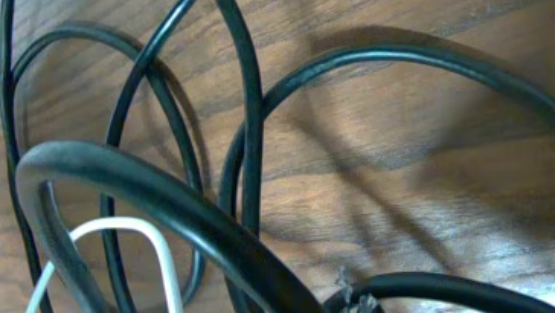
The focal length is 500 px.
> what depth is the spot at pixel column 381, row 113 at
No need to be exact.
0.13 m
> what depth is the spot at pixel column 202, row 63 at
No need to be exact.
0.17 m
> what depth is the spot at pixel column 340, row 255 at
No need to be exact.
0.14 m
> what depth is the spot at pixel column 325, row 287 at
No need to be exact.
0.15 m
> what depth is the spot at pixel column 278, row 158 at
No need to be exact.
0.15 m
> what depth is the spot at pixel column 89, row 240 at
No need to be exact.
0.22 m
